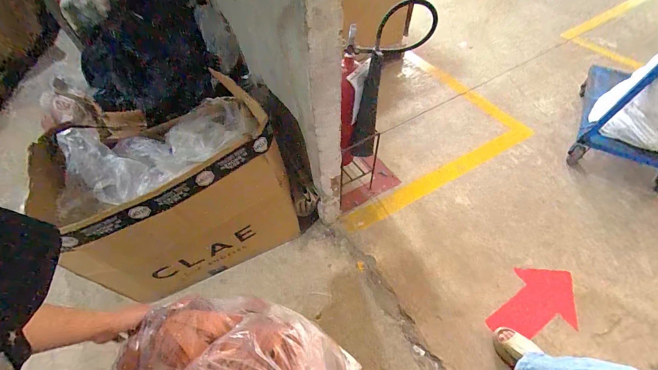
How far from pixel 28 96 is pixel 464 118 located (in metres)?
2.88

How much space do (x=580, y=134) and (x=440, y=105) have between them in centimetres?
75.7

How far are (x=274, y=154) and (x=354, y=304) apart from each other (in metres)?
0.71

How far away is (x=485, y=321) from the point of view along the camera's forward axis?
1199 mm

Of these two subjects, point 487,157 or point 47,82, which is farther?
point 47,82

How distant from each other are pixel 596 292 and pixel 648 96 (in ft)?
2.87

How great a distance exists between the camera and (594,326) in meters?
1.21

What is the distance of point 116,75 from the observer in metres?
1.41

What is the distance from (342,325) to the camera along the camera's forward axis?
121.8cm

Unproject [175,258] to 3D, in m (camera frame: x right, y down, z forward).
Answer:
(-0.604, 0.290, 1.169)

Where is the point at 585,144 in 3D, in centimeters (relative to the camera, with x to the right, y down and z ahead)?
(132.8, -21.2, 154.0)

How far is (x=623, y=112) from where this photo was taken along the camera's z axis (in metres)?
1.36

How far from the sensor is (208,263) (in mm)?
1251

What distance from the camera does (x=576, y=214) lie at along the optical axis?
1557 millimetres

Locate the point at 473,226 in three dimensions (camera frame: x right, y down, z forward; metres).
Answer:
(0.717, 0.205, 1.478)

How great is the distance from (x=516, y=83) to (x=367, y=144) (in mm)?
1540

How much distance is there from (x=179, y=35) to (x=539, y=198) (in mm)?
1949

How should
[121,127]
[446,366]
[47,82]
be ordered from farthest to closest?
[47,82]
[121,127]
[446,366]

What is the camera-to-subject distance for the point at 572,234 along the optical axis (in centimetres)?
146.4

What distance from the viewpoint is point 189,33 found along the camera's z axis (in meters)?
1.26

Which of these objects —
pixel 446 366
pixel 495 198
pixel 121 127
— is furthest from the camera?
pixel 495 198

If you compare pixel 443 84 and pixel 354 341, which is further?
pixel 443 84

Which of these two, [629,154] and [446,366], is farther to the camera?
[629,154]
